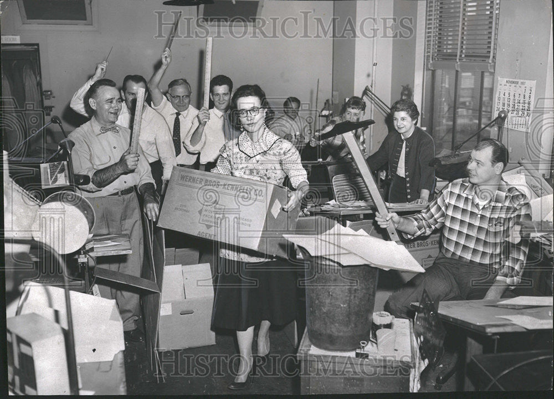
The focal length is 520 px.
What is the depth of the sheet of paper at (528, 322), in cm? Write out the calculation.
Opposite edges: (498, 317), (552, 323)
Real span ≈ 26.7 cm
Span in the image = √((552 - 498)² + (323 - 317)²) = 54 px
Distance from the camera = focal length × real span / span in the image = 520 × 26.7 / 54 = 257.1 cm
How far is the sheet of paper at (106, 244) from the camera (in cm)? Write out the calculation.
Opposite edges: (93, 245), (124, 244)
Real span ≈ 19.0 cm
Span in the image = √((124 - 93)² + (245 - 244)²) = 31 px
Distance from the camera = focal length × real span / span in the image = 520 × 19.0 / 31 = 318.7 cm
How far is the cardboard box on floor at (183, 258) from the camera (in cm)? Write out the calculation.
Opposite edges: (164, 256), (199, 256)
Real span ≈ 26.7 cm
Span in the image = 199 - 164 = 35 px
Distance from the camera = focal length × real span / span in the image = 520 × 26.7 / 35 = 396.7 cm
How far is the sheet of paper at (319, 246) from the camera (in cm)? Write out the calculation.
Opposite edges: (283, 235), (348, 253)
Real span ≈ 31.7 cm
Span in the image = √((348 - 283)² + (253 - 235)²) = 67 px
Distance from the camera = focal length × real span / span in the image = 520 × 31.7 / 67 = 246.0 cm
